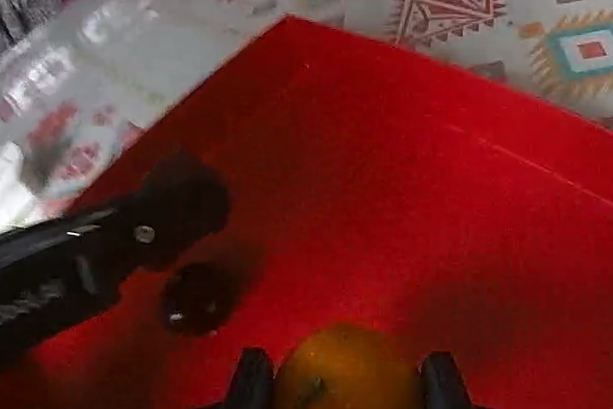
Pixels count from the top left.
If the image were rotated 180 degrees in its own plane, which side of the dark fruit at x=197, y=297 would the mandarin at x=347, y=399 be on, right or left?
Left.

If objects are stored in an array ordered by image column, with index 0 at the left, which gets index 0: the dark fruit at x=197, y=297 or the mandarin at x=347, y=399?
The dark fruit.

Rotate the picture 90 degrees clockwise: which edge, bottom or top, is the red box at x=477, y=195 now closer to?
Bottom.

